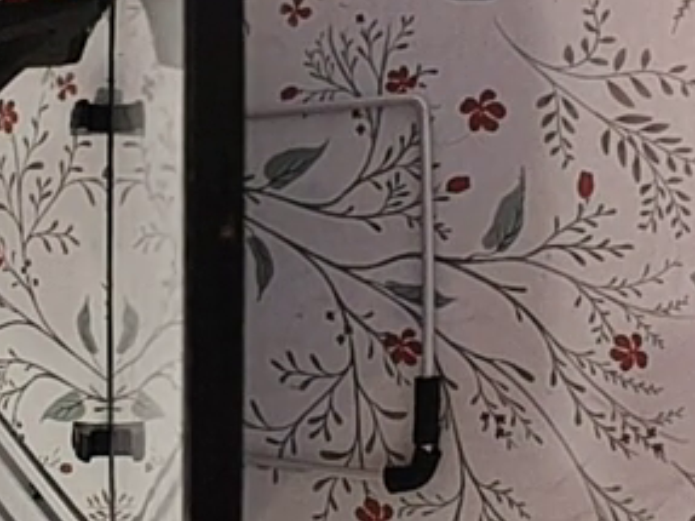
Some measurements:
How far is the spot at [381, 415] located from the spot at [524, 495] (cm)? Digits only. -> 6.6
checking depth order, the spot at [381, 415] or the spot at [662, 69] nearer the camera? -> spot at [662, 69]
Out of the spot at [204, 262] and the spot at [441, 100], which one is the farther away? -> spot at [441, 100]
how far is the spot at [674, 30] from the spot at [192, 379] in real life
I need it in cm. Digits only. -> 25.8
Which object lies further away from the lens, the spot at [674, 30] or the spot at [192, 379]? -> spot at [674, 30]
What's the distance to the spot at [524, 495] from the camera position (cm)? Digits only. -> 30.8
Measure how far the spot at [441, 100] and the spot at [204, 262] are from each other. I need it in cm. Digits only. -> 25.0
